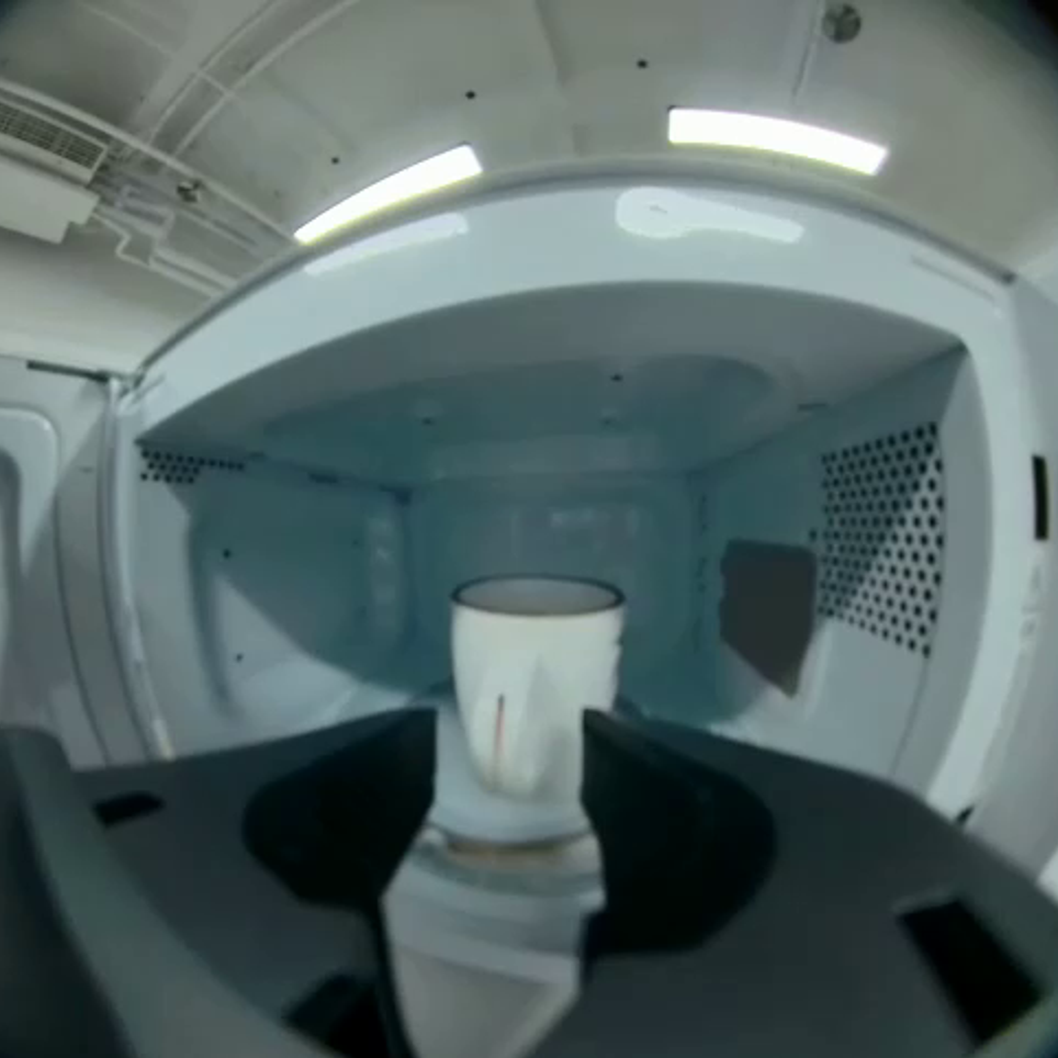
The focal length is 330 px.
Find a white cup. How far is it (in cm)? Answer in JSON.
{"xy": [532, 642], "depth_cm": 12.0}
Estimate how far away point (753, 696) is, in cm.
15.6
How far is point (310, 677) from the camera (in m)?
0.213
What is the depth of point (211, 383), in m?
0.078
